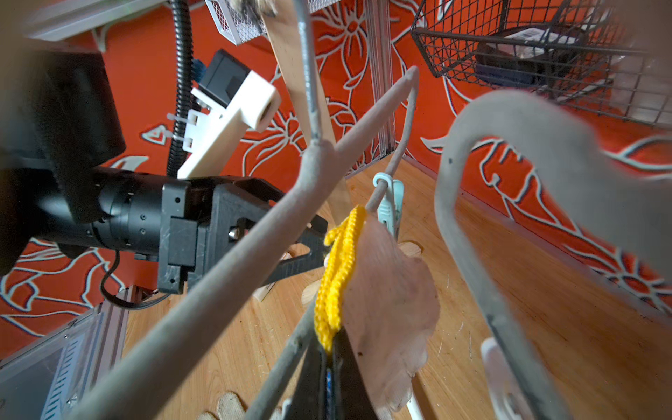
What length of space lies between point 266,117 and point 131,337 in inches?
21.13

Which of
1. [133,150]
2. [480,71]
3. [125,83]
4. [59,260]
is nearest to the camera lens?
[480,71]

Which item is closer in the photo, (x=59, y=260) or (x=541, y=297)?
(x=541, y=297)

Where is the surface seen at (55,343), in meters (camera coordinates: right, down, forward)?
(-0.581, 0.276, 0.498)

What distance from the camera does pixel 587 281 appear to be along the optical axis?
0.327 m

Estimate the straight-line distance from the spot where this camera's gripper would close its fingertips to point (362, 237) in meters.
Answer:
0.041

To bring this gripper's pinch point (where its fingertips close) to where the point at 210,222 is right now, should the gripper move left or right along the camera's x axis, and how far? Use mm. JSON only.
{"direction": "left", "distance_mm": 68}

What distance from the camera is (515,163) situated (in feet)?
1.265

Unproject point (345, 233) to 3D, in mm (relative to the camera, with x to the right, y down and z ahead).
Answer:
(8, 12, 107)

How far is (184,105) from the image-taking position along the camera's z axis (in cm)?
16.1

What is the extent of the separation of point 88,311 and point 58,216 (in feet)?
1.905

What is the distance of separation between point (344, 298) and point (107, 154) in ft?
0.581

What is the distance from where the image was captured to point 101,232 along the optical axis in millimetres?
159

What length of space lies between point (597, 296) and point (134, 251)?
20.65 inches

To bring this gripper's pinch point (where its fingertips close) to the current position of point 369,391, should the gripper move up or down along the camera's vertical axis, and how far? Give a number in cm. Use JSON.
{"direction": "down", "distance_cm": 2.6}

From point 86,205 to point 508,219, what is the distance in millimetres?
562

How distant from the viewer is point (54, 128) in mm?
128

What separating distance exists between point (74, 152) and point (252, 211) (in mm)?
112

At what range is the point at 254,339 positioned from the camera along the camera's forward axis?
1.295ft

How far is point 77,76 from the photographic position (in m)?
0.131

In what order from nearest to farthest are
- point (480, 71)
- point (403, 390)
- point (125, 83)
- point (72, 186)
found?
point (403, 390) < point (72, 186) < point (480, 71) < point (125, 83)

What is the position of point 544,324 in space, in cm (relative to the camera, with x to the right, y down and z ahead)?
(28.3, 14.7, 30.8)

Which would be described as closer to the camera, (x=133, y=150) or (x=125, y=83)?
(x=125, y=83)

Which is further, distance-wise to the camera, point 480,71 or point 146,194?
point 480,71

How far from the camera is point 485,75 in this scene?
0.232 meters

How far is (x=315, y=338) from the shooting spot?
3.33 inches

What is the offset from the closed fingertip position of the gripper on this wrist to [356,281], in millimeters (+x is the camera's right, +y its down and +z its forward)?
(11, -21, 3)
